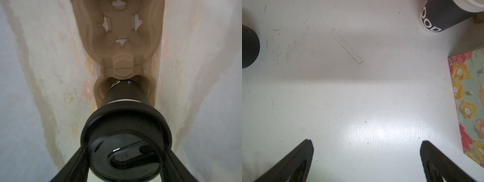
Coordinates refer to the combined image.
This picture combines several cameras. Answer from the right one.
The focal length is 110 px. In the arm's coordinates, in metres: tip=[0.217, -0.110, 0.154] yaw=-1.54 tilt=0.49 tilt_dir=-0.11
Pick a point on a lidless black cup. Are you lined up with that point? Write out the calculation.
Lidless black cup: at (449, 13)
Going straight down, the gripper lands at: (360, 110)
Gap right in the picture ≈ 0.135 m
Gap up in the picture ≈ 0.154 m
Picture right, in the arm's axes = (cos(yaw), sin(yaw)) = (cos(-1.54), sin(-1.54)) = (0.031, -1.000)
Picture up, in the arm's axes = (-sin(yaw), cos(yaw)) = (1.000, 0.031)
Move = gap right × picture right + gap up × picture up = 0.135 × (0.031, -1.000) + 0.154 × (1.000, 0.031) = (0.158, -0.130) m
Target = tip + move = (0.217, -0.110) + (0.158, -0.130) = (0.375, -0.240) m
Length of the move = √(0.158² + (-0.130)²) = 0.205 m
Lined up (within 0.02 m)? 0.205 ≥ 0.02, so no
